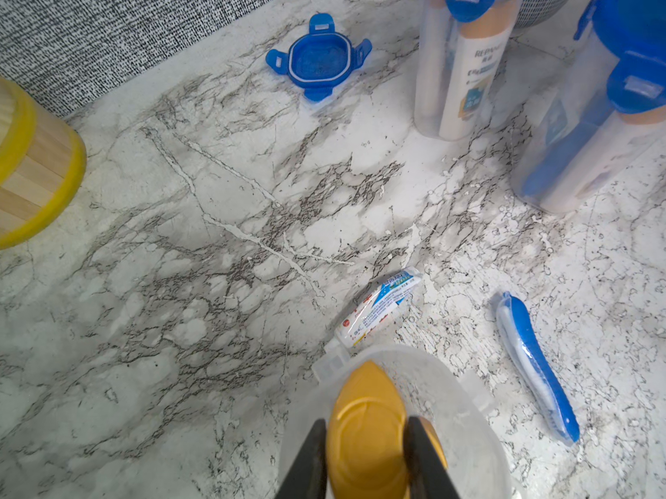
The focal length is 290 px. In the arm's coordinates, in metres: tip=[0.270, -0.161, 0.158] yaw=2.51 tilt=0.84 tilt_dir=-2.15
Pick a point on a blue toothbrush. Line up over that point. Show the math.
Blue toothbrush: pixel (536, 370)
Where the gripper would land: (360, 430)
Error right in the image ≈ 0.124 m
Error up in the image ≈ 0.022 m
Image right, in the arm's axes = (cos(yaw), sin(yaw)) = (cos(2.51), sin(2.51)) = (-0.807, 0.590)
Image up, in the arm's axes = (-sin(yaw), cos(yaw)) = (-0.590, -0.807)
Move = error right × image right + error up × image up = 0.124 × (-0.807, 0.590) + 0.022 × (-0.590, -0.807) = (-0.113, 0.055) m
New position = tip + move = (0.270, -0.161) + (-0.113, 0.055) = (0.157, -0.106) m
Distance to move = √((-0.113)² + 0.055²) = 0.126 m
Lined up already (within 0.02 m)? 0.126 ≥ 0.02, so no
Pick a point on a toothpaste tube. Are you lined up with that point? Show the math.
Toothpaste tube: pixel (378, 307)
Where the gripper would land: (360, 430)
Error right in the image ≈ 0.007 m
Error up in the image ≈ 0.070 m
Image right, in the arm's axes = (cos(yaw), sin(yaw)) = (cos(2.51), sin(2.51)) = (-0.807, 0.590)
Image up, in the arm's axes = (-sin(yaw), cos(yaw)) = (-0.590, -0.807)
Move = error right × image right + error up × image up = 0.007 × (-0.807, 0.590) + 0.070 × (-0.590, -0.807) = (-0.047, -0.052) m
New position = tip + move = (0.270, -0.161) + (-0.047, -0.052) = (0.223, -0.213) m
Distance to move = √((-0.047)² + (-0.052)²) = 0.070 m
Lined up (within 0.02 m)? 0.070 ≥ 0.02, so no
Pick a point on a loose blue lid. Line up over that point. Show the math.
Loose blue lid: pixel (317, 58)
Where the gripper would land: (360, 430)
Error right in the image ≈ -0.058 m
Error up in the image ≈ 0.353 m
Image right, in the arm's axes = (cos(yaw), sin(yaw)) = (cos(2.51), sin(2.51)) = (-0.807, 0.590)
Image up, in the arm's axes = (-sin(yaw), cos(yaw)) = (-0.590, -0.807)
Move = error right × image right + error up × image up = -0.058 × (-0.807, 0.590) + 0.353 × (-0.590, -0.807) = (-0.161, -0.319) m
New position = tip + move = (0.270, -0.161) + (-0.161, -0.319) = (0.109, -0.480) m
Distance to move = √((-0.161)² + (-0.319)²) = 0.357 m
Lined up already (within 0.02 m)? 0.357 ≥ 0.02, so no
